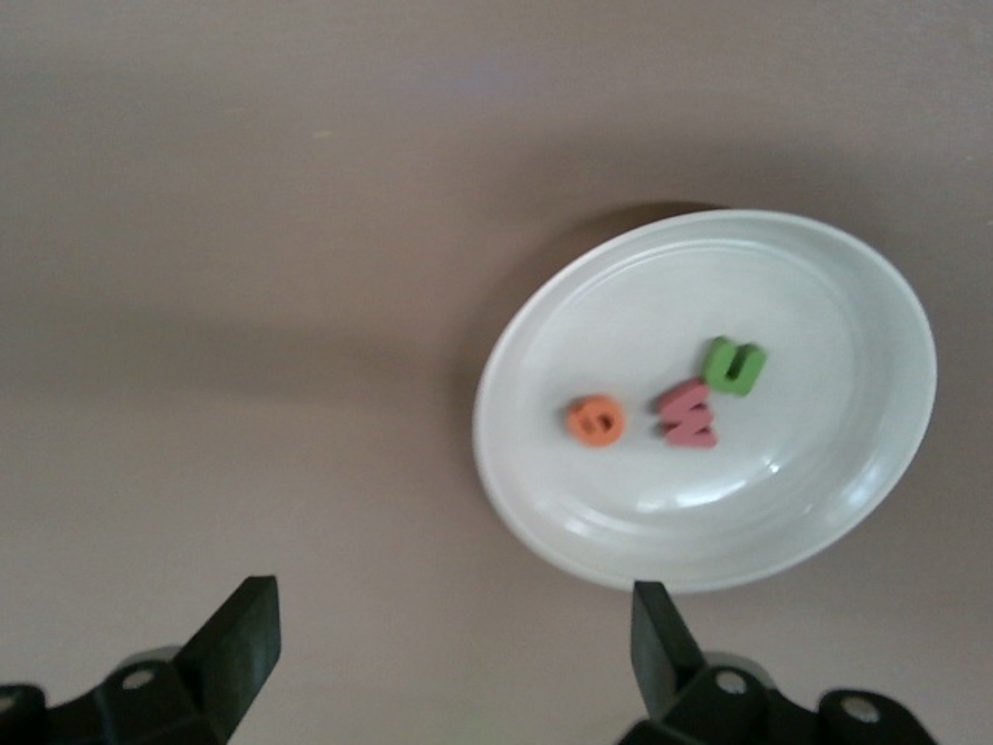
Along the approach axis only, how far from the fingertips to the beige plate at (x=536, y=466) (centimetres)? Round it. 13
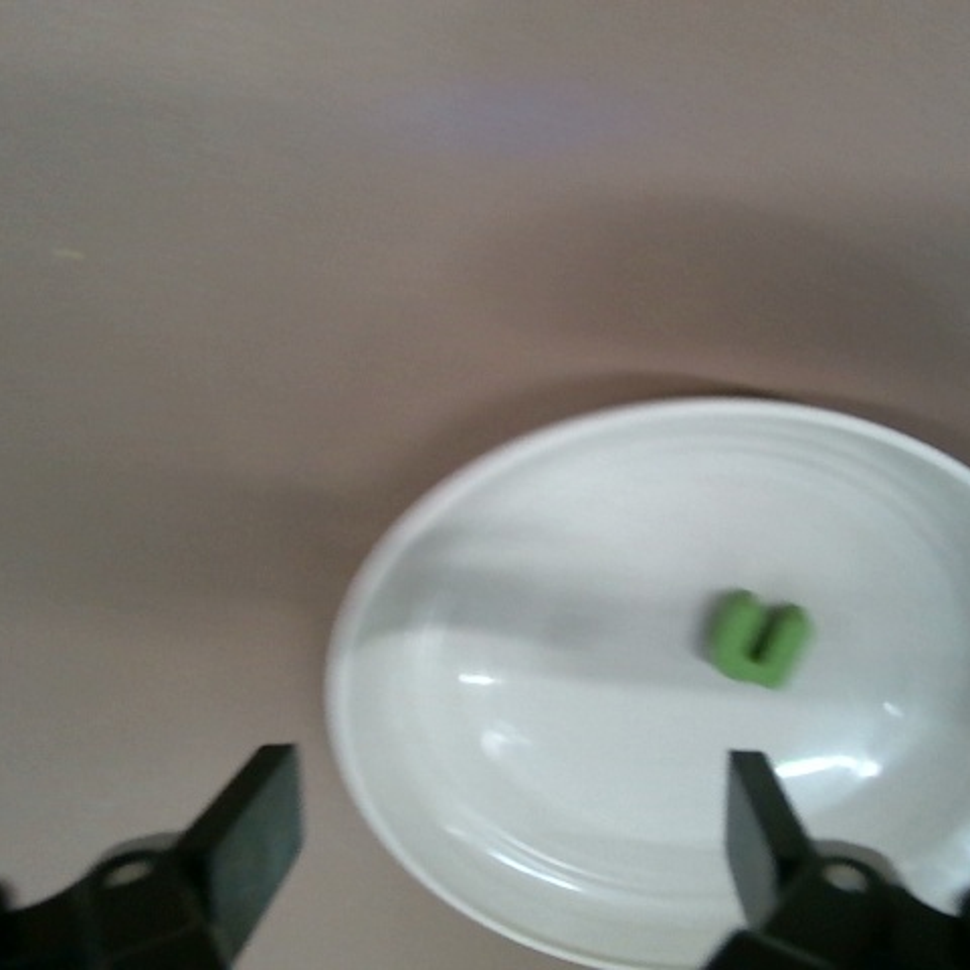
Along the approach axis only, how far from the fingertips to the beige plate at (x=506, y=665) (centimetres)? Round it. 6
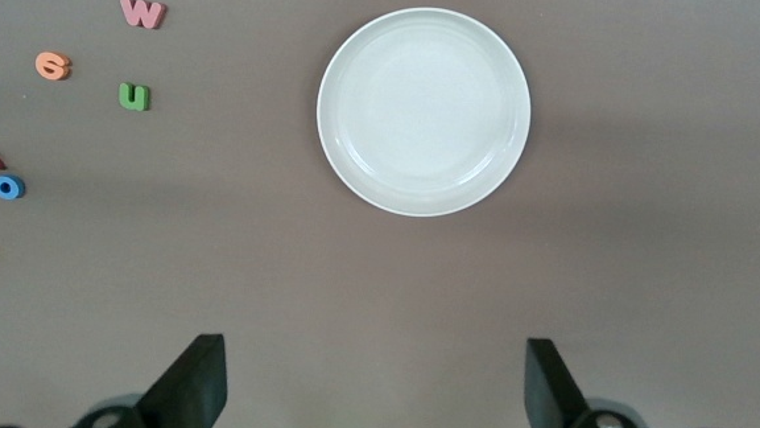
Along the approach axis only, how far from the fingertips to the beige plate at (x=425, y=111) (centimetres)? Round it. 34
